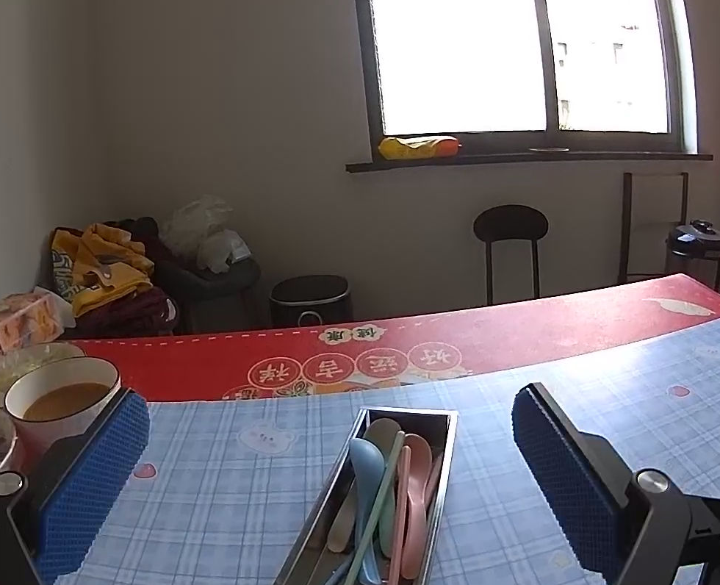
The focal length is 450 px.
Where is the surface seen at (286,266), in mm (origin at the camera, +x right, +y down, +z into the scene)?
(-234, -82, 1423)

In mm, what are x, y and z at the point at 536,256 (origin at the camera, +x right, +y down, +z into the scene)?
(570, -107, 1380)

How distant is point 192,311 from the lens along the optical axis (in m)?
1.261

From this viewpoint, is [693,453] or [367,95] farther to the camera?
[367,95]

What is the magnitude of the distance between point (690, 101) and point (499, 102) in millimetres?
927

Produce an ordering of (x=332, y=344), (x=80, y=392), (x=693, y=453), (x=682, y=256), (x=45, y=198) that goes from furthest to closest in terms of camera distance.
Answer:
(x=682, y=256) > (x=45, y=198) > (x=332, y=344) > (x=80, y=392) > (x=693, y=453)

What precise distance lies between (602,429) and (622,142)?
153.9cm

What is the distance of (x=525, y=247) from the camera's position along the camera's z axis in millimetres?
1439

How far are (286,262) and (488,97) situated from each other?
2.990 ft

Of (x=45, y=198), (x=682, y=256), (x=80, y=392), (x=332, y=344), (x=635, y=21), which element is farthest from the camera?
(x=635, y=21)

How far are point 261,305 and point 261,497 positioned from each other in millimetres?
1058

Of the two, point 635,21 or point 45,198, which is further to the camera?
point 635,21

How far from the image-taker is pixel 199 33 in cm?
117.5

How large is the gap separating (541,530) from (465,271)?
1218mm

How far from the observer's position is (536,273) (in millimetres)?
1383

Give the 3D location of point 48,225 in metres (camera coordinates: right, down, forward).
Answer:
(-0.762, -0.154, 0.914)

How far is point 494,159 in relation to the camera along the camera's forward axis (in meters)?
1.372

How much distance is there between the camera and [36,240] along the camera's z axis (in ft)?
2.814

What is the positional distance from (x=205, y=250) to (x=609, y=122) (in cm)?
157.2

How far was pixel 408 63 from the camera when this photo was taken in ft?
4.573

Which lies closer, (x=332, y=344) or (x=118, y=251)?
(x=332, y=344)

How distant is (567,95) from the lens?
1476mm

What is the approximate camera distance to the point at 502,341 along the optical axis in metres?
0.635
